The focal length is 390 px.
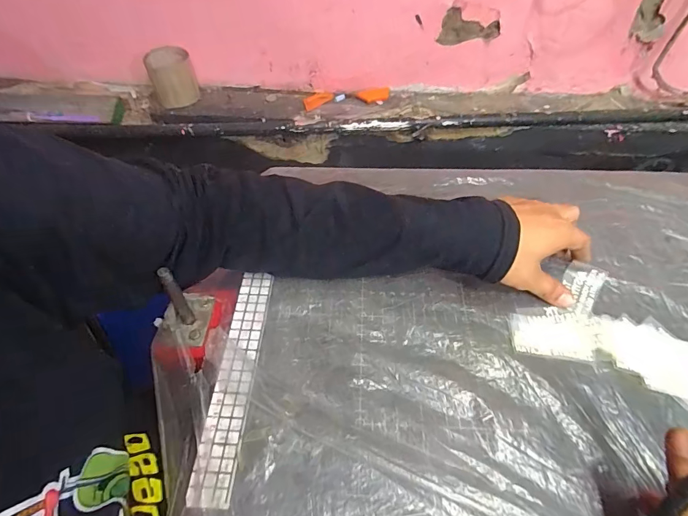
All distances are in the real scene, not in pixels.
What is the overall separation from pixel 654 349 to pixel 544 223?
14.8cm

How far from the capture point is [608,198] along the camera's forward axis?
0.469 meters

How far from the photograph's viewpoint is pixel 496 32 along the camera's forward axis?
2.506 ft

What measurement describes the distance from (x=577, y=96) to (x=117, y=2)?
0.957 m

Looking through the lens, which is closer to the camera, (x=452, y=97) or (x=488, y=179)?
(x=488, y=179)

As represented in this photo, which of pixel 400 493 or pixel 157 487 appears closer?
pixel 400 493

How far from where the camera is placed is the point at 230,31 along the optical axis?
31.33 inches

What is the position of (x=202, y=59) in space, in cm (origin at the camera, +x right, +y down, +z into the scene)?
(-30.4, -42.8, 84.0)

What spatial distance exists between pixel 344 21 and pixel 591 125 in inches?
21.00

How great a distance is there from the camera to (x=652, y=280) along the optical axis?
0.396 meters

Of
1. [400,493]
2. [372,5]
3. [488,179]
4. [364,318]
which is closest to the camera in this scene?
[400,493]

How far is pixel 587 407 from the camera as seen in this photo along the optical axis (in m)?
0.318

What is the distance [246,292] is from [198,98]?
1.998ft

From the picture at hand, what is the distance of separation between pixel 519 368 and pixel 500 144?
614 mm

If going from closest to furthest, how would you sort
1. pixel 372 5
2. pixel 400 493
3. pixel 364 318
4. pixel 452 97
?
pixel 400 493
pixel 364 318
pixel 372 5
pixel 452 97

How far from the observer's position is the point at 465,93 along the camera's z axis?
84.9 centimetres

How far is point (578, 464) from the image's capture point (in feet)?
0.959

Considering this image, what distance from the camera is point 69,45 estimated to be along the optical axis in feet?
2.820

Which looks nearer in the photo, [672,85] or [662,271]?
[662,271]

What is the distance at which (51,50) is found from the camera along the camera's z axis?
2.869ft

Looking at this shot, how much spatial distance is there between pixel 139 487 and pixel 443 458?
258 millimetres

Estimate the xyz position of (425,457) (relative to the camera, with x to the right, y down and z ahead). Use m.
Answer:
(0.061, 0.149, 0.291)

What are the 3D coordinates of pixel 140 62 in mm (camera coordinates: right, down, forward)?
(-448, -429, 859)
